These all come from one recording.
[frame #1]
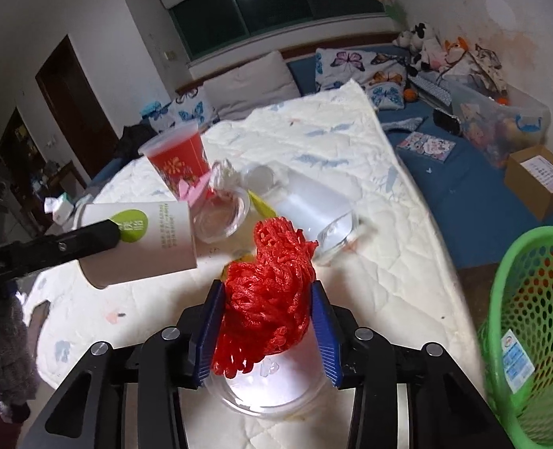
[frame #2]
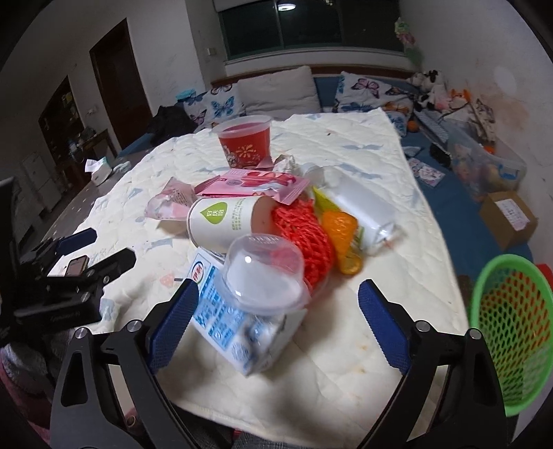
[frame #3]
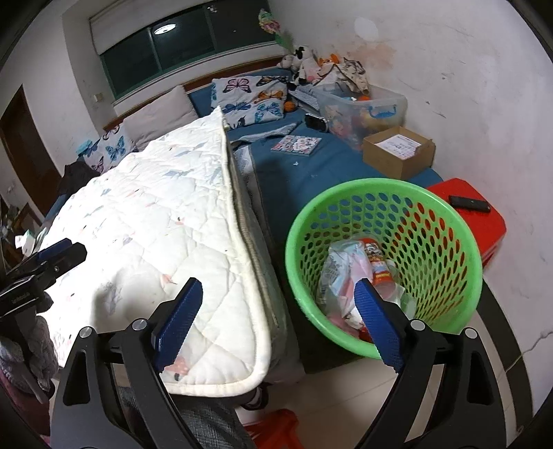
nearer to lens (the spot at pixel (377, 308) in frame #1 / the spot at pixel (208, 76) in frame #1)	spot at pixel (377, 308) in frame #1
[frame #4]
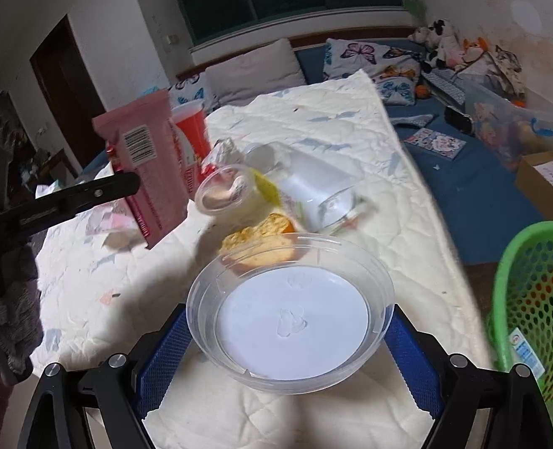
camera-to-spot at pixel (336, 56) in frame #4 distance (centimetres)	129.4
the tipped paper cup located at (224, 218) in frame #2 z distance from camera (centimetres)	19.5
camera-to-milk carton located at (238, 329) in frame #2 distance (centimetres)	14.0
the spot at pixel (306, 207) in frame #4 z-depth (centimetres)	21.0
